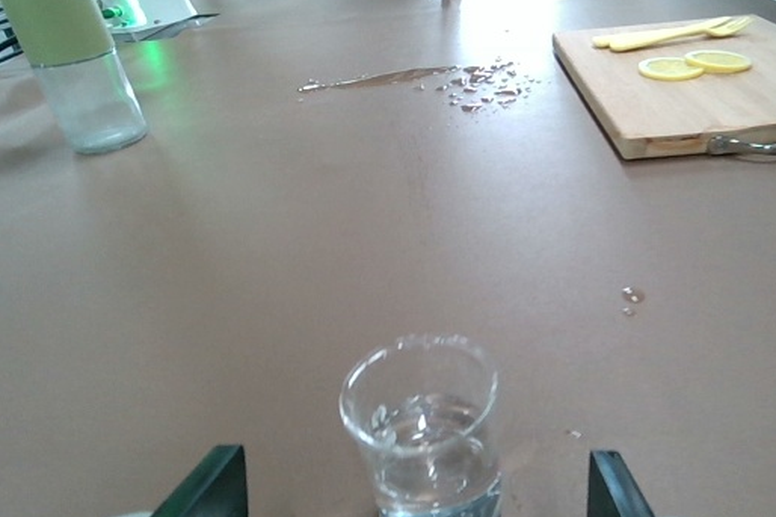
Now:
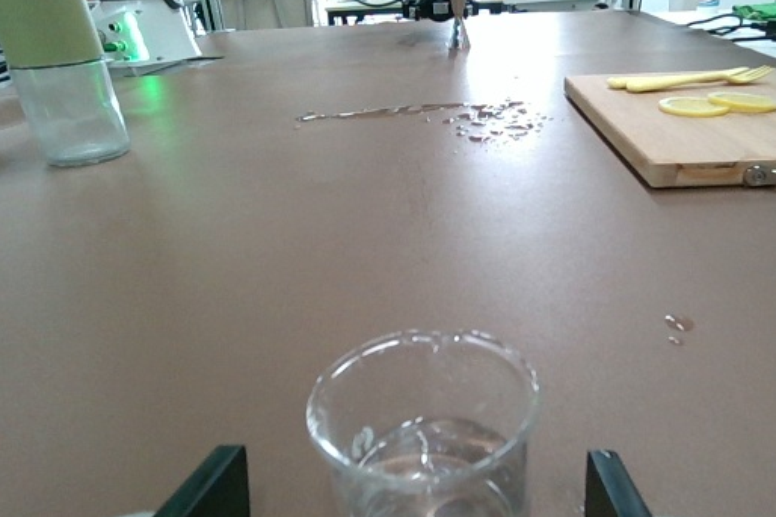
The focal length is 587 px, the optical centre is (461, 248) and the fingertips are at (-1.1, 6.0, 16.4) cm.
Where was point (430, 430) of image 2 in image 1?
[425, 402]
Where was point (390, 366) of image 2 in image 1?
[392, 364]
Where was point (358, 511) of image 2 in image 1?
[378, 467]
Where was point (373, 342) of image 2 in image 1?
[378, 348]
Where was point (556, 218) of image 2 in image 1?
[537, 194]
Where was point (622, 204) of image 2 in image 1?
[597, 178]
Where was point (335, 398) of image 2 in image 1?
[358, 388]
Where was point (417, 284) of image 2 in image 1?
[416, 267]
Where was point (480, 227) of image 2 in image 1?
[471, 207]
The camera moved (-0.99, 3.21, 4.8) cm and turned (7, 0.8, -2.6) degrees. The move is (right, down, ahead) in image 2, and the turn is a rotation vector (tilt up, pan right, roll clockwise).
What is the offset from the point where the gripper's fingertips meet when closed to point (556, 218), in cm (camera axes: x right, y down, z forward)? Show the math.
Same point in image 1: (537, 194)
Lens distortion: small
With the camera's turn undone = (537, 194) rotated by (-7, -0.8, 2.6) degrees = (529, 269)
Parallax in y = 269 - 218 = 51 px
Pixels from centre = 269 - 248 = 21 px
Depth = (focal length × move down - pixels from centre × move ahead) / parallax = (587 × 3.21 - 21 × 4.8) / 51 = (1884.27 - 100.8) / 51 = 1783.47 / 51 = 35.0 cm
Right of the camera = (x - centre x) × depth / focal length = (556 - 461) × 35.0 / 587 = 5.7 cm
Down from the camera = (y - centre y) × depth / focal length = (218 - 248) × 35.0 / 587 = -1.8 cm
Offset = (right, down, depth) - fingertips = (5.7, -1.8, 35.0) - (-1.1, 6.0, 16.4) = (6.8, -7.8, 18.6) cm
Is that point where the fingertips would close? no
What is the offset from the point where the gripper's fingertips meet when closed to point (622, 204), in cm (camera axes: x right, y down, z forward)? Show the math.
Same point in image 1: (597, 178)
Lens distortion: small
With the camera's turn undone = (597, 178) rotated by (-7, -0.8, 2.6) degrees = (589, 256)
Parallax in y = 256 - 204 = 52 px
Pixels from centre = 256 - 248 = 8 px
Depth = (focal length × move down - pixels from centre × move ahead) / parallax = (587 × 3.21 - 8 × 4.8) / 52 = (1884.27 - 38.4) / 52 = 1845.87 / 52 = 35.5 cm
Right of the camera = (x - centre x) × depth / focal length = (622 - 461) × 35.5 / 587 = 9.7 cm
Down from the camera = (y - centre y) × depth / focal length = (204 - 248) × 35.5 / 587 = -2.7 cm
Offset = (right, down, depth) - fingertips = (9.7, -2.7, 35.5) - (-1.1, 6.0, 16.4) = (10.8, -8.7, 19.1) cm
Is that point where the fingertips would close? no
